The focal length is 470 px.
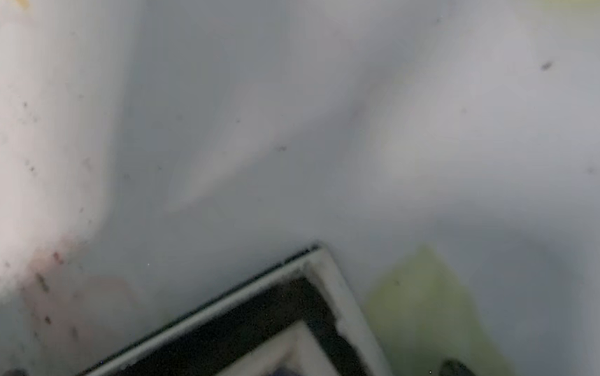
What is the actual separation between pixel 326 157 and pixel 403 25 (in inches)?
1.15

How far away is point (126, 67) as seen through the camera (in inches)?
4.27

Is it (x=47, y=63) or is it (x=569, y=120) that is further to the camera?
(x=47, y=63)

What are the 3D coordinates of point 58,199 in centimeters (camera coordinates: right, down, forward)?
(-6.6, 0.3, 12.1)

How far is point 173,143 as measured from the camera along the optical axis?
110 millimetres

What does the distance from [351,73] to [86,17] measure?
0.067m

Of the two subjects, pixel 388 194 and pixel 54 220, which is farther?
pixel 54 220

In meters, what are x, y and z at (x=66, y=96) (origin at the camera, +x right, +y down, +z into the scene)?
(-0.061, -0.022, 0.114)

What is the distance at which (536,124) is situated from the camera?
92 mm

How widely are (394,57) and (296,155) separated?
28 mm

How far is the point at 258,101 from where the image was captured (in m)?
0.103

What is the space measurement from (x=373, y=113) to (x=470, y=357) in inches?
1.89

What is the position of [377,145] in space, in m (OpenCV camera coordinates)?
(0.015, -0.009, 0.099)

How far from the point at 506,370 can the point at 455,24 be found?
2.45 inches

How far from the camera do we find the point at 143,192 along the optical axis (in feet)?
0.375

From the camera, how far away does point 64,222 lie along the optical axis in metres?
0.122

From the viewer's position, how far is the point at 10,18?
0.371 feet

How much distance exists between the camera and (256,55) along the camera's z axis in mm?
101

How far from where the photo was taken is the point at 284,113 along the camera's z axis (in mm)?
102

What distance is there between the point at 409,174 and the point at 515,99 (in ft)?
0.074
